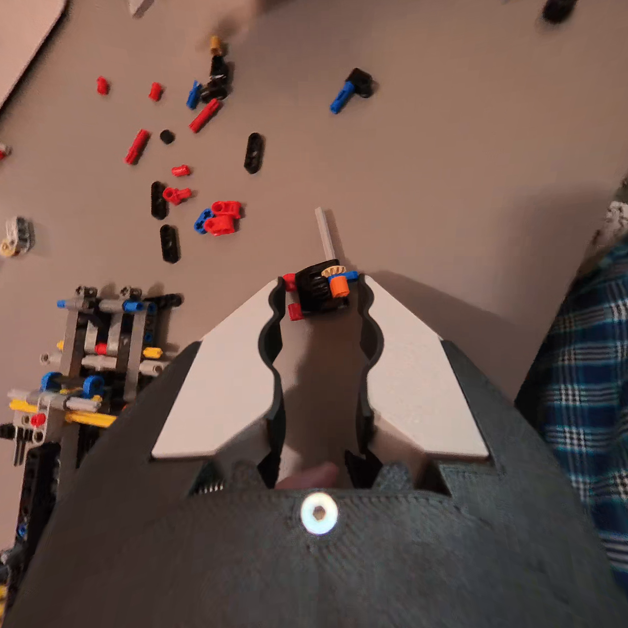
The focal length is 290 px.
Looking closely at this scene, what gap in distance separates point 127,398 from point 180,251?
0.087 meters

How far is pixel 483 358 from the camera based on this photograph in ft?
0.452

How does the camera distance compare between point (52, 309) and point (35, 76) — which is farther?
point (35, 76)

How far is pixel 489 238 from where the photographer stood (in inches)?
5.63

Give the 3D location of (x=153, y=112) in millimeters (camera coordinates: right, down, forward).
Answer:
(-104, -132, 193)

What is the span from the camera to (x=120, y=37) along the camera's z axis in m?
0.205

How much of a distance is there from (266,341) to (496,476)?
71 mm

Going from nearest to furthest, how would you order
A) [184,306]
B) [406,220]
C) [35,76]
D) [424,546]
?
[424,546] < [406,220] < [184,306] < [35,76]

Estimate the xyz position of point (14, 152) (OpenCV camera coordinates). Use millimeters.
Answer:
(-212, -115, 212)

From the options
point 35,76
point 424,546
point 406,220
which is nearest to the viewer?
point 424,546

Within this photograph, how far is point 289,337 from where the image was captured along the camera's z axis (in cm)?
15.8

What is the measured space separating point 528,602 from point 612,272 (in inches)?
6.47

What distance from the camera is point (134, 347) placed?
162 millimetres

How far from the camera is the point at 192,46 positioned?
0.192 meters

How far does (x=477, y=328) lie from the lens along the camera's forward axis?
14.0 centimetres

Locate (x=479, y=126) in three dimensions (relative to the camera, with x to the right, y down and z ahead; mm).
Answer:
(87, -99, 150)

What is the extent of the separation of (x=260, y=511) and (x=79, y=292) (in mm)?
182

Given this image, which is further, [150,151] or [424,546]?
[150,151]

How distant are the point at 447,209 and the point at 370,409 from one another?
12.3 centimetres

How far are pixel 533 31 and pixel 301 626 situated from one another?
9.81 inches

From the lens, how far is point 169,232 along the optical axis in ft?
0.577

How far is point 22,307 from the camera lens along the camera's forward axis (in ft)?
0.642

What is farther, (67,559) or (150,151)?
(150,151)
